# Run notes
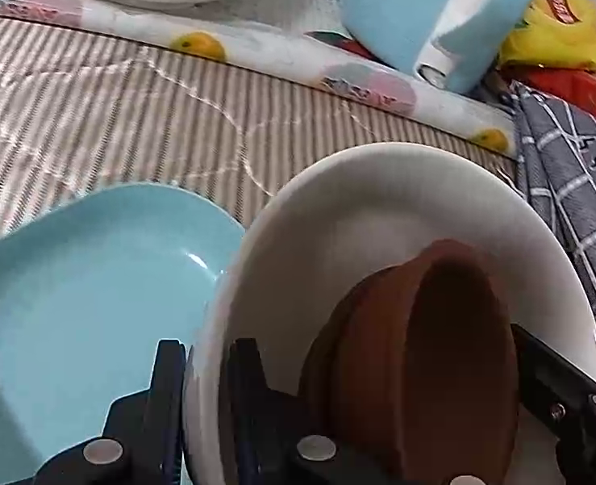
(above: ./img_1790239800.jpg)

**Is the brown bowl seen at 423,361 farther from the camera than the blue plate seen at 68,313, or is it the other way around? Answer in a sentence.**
In this photo, of the brown bowl seen at 423,361 and the blue plate seen at 68,313, the more distant one is the blue plate.

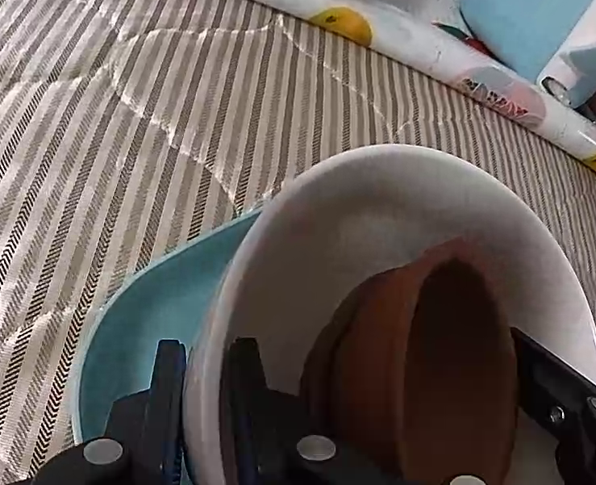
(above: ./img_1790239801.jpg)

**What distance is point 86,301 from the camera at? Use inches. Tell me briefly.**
The scene depth at point 86,301 is 6.3 inches.

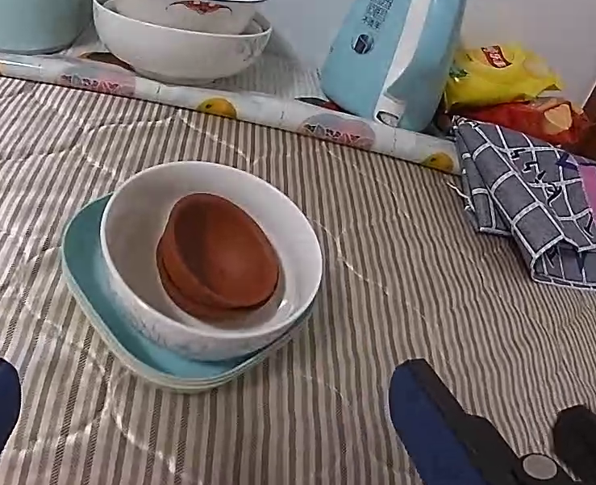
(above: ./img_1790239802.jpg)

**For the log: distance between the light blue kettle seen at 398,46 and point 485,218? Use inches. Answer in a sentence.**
As the crow flies, the light blue kettle seen at 398,46 to point 485,218 is 7.8 inches.

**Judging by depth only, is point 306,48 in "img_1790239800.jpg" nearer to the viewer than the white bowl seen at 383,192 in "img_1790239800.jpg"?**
Nope.

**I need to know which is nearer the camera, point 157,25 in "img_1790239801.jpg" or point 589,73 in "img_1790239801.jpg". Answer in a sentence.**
Measured from the camera, the closer of point 157,25 in "img_1790239801.jpg" and point 589,73 in "img_1790239801.jpg" is point 157,25 in "img_1790239801.jpg".

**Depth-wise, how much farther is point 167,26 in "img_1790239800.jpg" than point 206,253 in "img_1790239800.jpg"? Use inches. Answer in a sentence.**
The range offset of point 167,26 in "img_1790239800.jpg" beyond point 206,253 in "img_1790239800.jpg" is 3.2 inches.

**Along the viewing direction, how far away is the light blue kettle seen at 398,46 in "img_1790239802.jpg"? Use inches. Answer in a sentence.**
Measured from the camera, the light blue kettle seen at 398,46 in "img_1790239802.jpg" is 19.4 inches away.

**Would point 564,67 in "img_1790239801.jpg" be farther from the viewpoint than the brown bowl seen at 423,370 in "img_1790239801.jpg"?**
Yep.

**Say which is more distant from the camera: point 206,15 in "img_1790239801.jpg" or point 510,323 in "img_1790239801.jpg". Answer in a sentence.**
When point 206,15 in "img_1790239801.jpg" and point 510,323 in "img_1790239801.jpg" are compared by camera distance, the farther is point 206,15 in "img_1790239801.jpg".

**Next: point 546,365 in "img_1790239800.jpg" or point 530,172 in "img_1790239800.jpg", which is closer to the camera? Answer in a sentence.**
Of point 530,172 in "img_1790239800.jpg" and point 546,365 in "img_1790239800.jpg", the one nearer the lens is point 546,365 in "img_1790239800.jpg".

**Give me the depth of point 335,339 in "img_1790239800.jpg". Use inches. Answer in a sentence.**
The range from the camera to point 335,339 in "img_1790239800.jpg" is 4.5 inches.

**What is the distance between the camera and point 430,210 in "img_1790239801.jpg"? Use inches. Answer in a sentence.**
From where the picture was taken, point 430,210 in "img_1790239801.jpg" is about 5.3 inches away.

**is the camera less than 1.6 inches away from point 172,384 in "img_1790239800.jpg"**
Nope.

